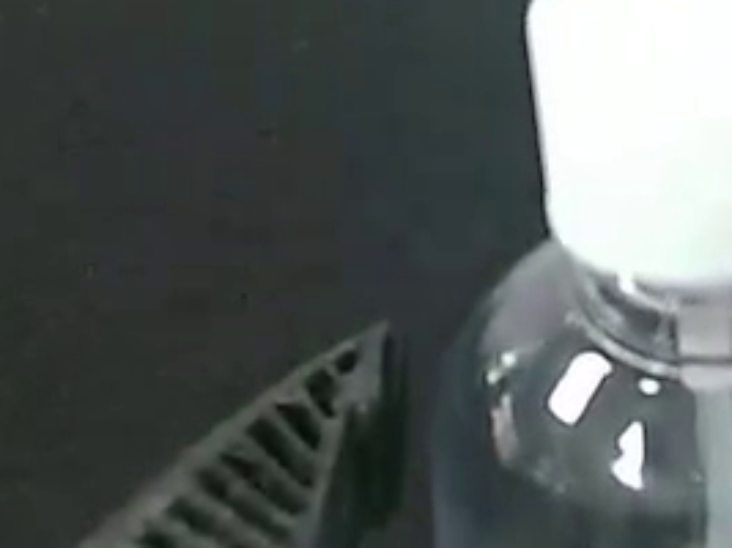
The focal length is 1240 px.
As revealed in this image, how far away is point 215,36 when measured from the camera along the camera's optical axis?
0.964ft

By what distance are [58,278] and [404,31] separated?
0.095 m

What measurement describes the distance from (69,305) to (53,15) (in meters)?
0.096

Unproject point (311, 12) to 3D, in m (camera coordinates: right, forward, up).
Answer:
(-0.013, 0.295, 0.062)

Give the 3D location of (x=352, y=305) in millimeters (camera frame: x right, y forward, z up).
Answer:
(-2, 231, -6)

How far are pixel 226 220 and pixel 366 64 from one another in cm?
5.3

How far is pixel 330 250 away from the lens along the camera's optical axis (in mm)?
242

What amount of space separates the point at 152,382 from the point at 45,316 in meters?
0.028

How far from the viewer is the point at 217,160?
0.264 metres

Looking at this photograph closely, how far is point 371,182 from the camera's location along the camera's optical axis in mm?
254

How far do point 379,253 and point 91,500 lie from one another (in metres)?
0.068

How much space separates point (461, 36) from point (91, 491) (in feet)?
0.436

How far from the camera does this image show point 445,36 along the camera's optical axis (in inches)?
11.19

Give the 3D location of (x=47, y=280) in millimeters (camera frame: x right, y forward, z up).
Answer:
(-59, 245, -1)

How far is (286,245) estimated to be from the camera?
0.802 feet

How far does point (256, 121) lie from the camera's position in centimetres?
27.1

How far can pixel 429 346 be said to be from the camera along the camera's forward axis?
222 mm

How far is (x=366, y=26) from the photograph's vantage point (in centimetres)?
29.0
